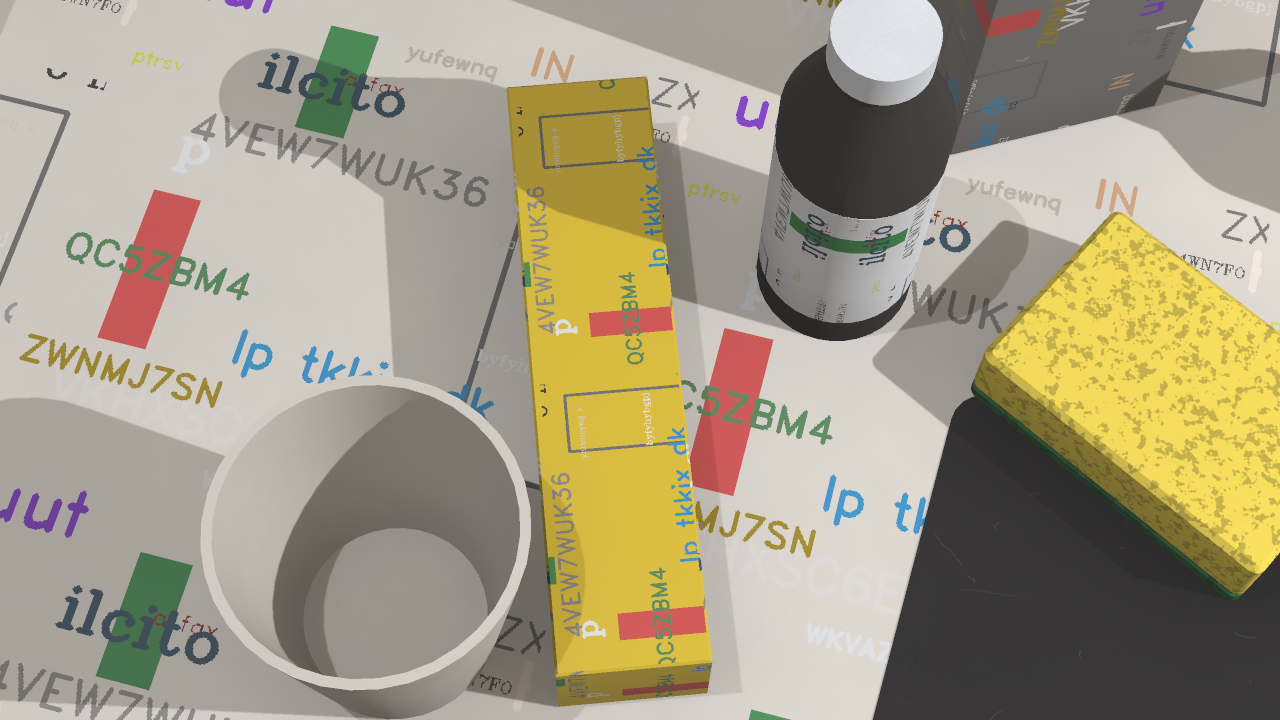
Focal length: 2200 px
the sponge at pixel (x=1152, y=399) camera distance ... 67.4 cm.
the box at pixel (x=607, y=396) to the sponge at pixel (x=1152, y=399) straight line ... 16.7 cm.
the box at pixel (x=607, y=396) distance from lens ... 66.6 cm.
